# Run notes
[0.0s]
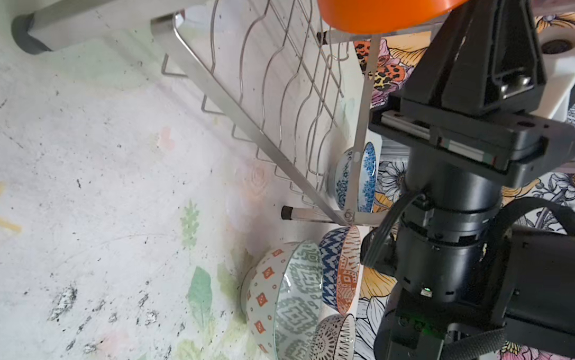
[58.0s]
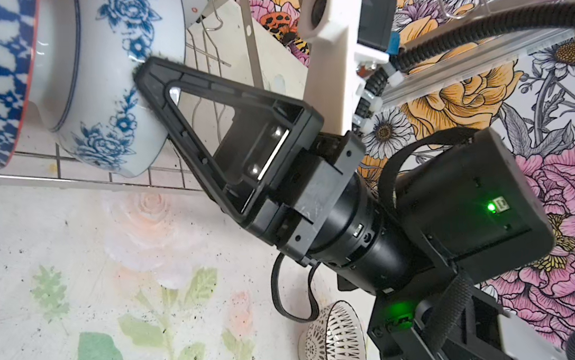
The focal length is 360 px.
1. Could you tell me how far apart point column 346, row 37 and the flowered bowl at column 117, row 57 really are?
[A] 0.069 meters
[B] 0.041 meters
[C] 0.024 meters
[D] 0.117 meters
[D] 0.117 meters
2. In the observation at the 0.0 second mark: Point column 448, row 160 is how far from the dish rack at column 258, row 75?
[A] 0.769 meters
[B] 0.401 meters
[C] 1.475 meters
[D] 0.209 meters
[D] 0.209 meters
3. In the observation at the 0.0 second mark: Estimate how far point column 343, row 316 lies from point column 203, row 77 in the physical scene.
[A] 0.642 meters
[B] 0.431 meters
[B] 0.431 meters
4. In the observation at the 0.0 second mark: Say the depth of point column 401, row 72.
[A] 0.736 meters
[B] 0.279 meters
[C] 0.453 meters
[A] 0.736 meters
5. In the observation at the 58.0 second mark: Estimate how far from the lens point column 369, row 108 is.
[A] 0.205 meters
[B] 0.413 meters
[A] 0.205 meters
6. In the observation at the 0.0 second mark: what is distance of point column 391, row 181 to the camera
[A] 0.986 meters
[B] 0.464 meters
[A] 0.986 meters
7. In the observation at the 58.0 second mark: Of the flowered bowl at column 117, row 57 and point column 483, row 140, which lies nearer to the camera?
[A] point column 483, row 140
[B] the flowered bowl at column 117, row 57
[B] the flowered bowl at column 117, row 57
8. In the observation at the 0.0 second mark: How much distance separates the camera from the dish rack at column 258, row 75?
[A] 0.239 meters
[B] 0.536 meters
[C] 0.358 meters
[C] 0.358 meters
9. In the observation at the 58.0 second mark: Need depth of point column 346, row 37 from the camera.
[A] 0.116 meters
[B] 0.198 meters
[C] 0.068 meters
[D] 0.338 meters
[B] 0.198 meters
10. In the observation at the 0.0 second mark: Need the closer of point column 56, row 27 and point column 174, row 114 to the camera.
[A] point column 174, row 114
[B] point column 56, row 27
[B] point column 56, row 27
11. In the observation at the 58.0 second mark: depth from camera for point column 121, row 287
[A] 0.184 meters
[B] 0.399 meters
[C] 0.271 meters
[C] 0.271 meters
